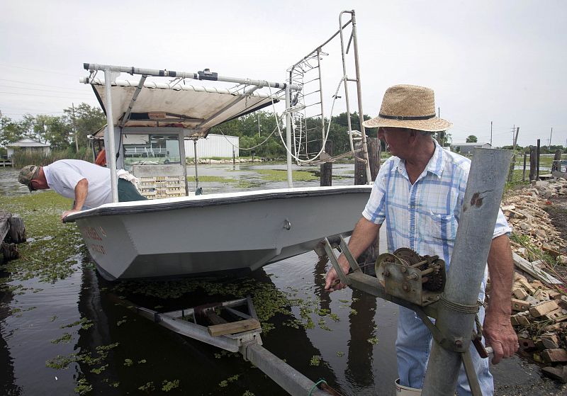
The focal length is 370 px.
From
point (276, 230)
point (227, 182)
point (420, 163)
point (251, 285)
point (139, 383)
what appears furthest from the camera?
point (227, 182)

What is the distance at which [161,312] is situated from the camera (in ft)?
15.1

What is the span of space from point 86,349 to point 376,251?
422cm

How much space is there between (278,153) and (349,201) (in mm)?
43789

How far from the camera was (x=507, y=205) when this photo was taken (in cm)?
1022

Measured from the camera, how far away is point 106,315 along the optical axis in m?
4.48

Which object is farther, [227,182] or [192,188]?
[227,182]

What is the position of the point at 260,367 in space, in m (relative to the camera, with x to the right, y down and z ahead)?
(-0.17, 1.25, 2.72)

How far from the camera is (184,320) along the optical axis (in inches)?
154

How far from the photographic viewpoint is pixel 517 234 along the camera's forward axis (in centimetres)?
680

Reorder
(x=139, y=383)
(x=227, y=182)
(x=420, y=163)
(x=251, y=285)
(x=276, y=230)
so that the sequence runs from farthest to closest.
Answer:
(x=227, y=182)
(x=251, y=285)
(x=276, y=230)
(x=139, y=383)
(x=420, y=163)

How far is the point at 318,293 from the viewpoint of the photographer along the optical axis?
513cm

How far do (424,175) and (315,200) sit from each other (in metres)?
2.21

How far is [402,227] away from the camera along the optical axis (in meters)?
2.01

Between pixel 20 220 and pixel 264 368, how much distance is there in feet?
22.6

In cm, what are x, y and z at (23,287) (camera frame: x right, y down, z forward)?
(-378, 131, 538)

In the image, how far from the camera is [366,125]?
2053 millimetres

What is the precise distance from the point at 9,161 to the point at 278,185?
133ft

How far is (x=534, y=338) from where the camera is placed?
338cm

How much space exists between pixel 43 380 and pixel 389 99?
3.60m

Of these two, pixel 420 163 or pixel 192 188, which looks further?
pixel 192 188

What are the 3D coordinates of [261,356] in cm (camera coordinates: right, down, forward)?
(-16, 117, 271)

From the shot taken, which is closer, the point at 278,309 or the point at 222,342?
the point at 222,342
